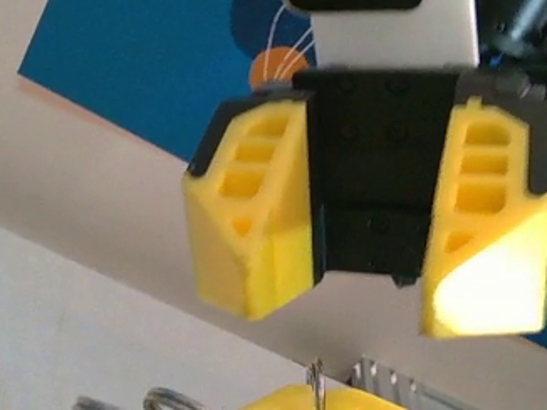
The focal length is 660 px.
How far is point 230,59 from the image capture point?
65.5 centimetres

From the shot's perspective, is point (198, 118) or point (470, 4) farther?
point (198, 118)

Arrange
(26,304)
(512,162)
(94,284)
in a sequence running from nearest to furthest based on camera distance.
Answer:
1. (512,162)
2. (26,304)
3. (94,284)

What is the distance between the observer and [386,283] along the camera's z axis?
2.532 ft

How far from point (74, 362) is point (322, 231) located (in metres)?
0.443

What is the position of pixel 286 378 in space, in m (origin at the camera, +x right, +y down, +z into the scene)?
(0.014, 0.185, 0.715)

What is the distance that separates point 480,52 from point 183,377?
478 millimetres

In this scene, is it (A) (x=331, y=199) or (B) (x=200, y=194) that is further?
(A) (x=331, y=199)

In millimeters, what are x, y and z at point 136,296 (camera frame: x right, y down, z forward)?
(-141, 94, 698)

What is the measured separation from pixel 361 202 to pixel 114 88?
514 mm

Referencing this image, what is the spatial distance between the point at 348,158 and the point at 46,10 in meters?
0.527

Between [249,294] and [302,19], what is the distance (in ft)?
1.735

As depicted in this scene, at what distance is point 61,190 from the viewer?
0.731m

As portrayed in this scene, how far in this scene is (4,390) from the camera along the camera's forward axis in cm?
53.4

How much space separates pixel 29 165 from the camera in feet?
2.357

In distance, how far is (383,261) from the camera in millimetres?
212

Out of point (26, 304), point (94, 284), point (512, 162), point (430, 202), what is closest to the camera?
point (512, 162)

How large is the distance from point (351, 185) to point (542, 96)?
2.54 inches

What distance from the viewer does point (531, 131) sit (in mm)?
158

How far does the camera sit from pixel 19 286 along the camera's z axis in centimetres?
62.8

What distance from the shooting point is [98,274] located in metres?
0.694

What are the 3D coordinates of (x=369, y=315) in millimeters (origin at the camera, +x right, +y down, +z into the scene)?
(117, 131, 794)
